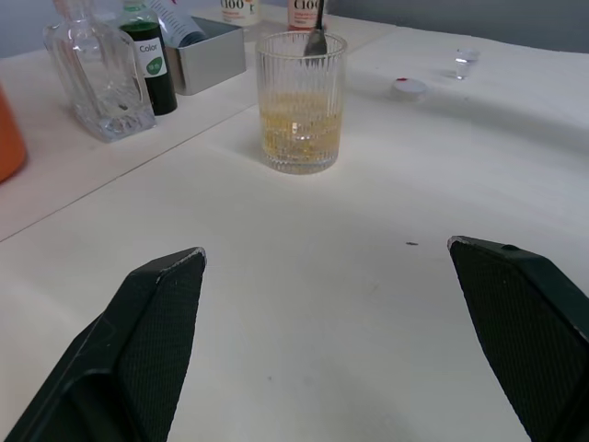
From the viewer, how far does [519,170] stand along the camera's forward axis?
30.4 cm

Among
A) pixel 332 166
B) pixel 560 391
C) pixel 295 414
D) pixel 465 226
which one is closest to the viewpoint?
pixel 560 391

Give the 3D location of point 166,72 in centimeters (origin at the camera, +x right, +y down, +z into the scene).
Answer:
(-13.0, -15.0, 36.6)

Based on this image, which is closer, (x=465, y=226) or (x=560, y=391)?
(x=560, y=391)

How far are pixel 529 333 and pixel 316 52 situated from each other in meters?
0.273

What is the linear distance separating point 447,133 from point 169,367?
1.156 feet

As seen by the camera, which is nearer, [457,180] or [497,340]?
[497,340]

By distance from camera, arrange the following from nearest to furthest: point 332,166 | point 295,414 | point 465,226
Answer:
point 295,414
point 465,226
point 332,166

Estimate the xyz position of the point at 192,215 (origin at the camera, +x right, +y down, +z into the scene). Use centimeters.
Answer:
(-7.5, -0.4, 26.9)

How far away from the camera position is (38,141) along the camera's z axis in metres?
0.356

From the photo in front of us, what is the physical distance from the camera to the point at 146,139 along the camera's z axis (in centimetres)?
35.4

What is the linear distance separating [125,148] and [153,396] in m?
0.324

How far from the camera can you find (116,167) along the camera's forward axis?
1.047 feet

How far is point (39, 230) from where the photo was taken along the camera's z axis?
25.9 cm

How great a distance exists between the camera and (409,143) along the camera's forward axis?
0.343 meters

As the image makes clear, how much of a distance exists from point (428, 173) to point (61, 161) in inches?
12.89

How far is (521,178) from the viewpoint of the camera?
29.6cm

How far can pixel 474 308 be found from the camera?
0.090 meters

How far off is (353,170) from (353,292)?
132 millimetres

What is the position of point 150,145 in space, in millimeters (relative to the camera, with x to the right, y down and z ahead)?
(-137, -71, 346)

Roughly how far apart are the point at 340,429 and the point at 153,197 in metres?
0.216

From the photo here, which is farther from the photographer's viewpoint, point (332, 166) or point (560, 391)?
point (332, 166)

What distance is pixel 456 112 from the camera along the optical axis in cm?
39.0
